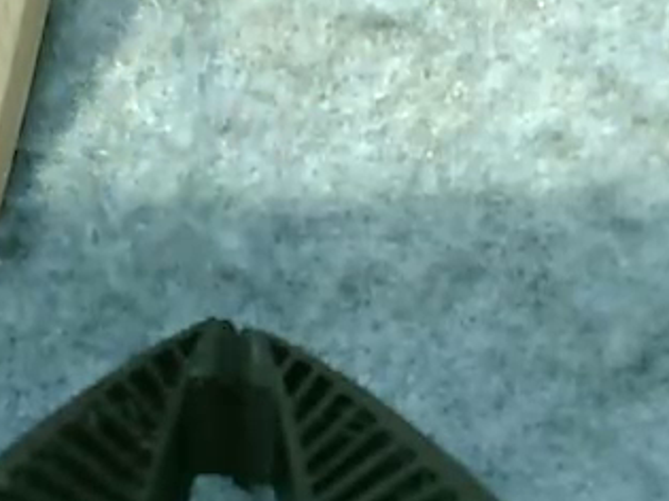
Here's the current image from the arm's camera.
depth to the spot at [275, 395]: 11.3 centimeters.
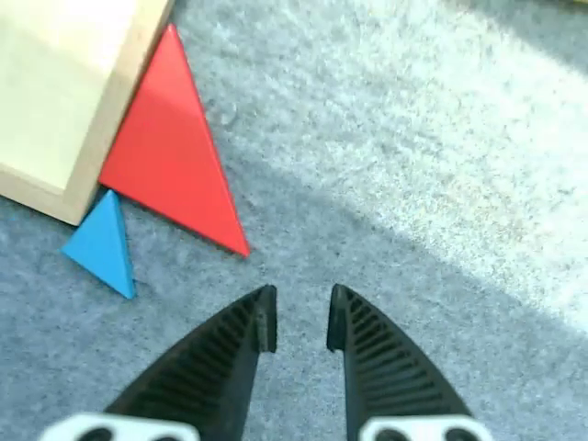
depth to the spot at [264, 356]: 20.2 centimeters.
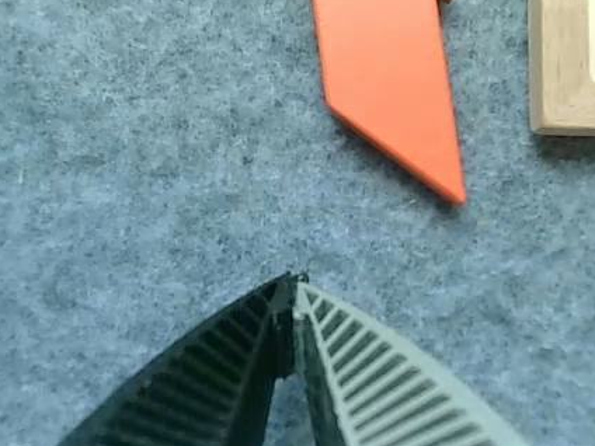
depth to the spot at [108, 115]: 13.8 centimeters.
